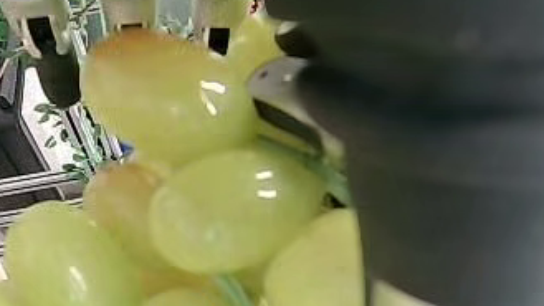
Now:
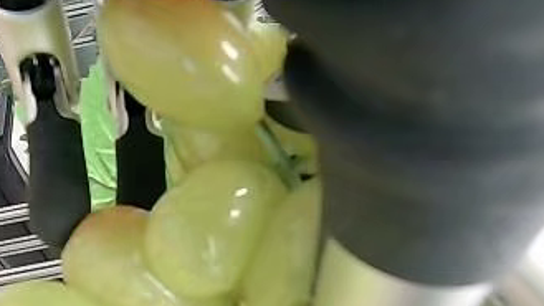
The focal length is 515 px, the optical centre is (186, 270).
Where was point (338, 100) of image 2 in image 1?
on the gripper
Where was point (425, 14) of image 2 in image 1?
on the gripper
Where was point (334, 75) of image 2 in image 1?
on the gripper
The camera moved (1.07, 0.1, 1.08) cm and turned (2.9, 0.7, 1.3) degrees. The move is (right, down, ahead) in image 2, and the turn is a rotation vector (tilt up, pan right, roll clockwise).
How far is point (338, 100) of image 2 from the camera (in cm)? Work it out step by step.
In image 1: it moves with the camera, so can't triangulate
Estimated depth ~ 6.3 cm
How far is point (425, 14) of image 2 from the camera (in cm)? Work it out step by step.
In image 1: it moves with the camera, so can't triangulate
Estimated depth ~ 5.0 cm
